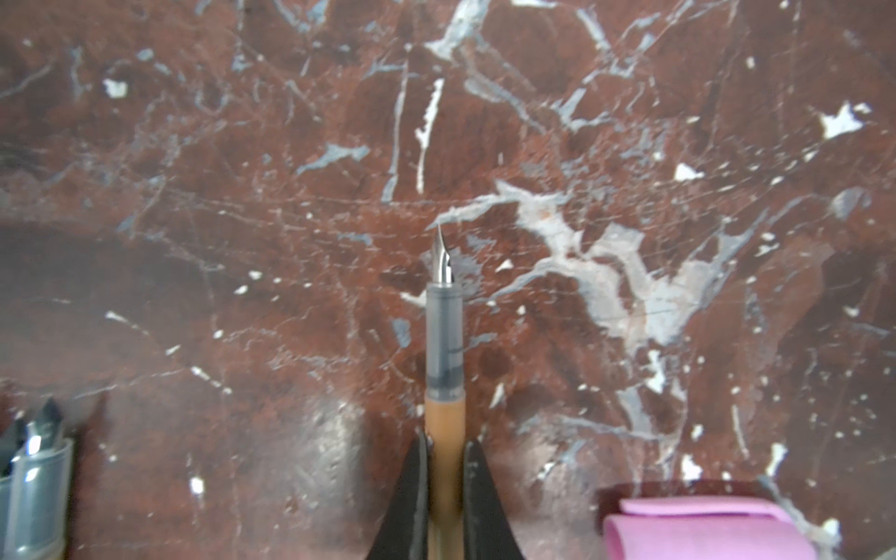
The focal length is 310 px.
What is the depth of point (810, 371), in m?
0.099
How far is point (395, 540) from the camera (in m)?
0.060
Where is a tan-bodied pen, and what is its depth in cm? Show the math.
Pixel: (446, 397)
Endpoints: (425, 393), (465, 393)
Apparent size = 465 - 425 = 40 px
Real size ≈ 1.1 cm
Distance from the camera = focal length * real size / apparent size = 310 * 1.1 / 40 = 8.5 cm
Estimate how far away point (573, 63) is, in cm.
9.4
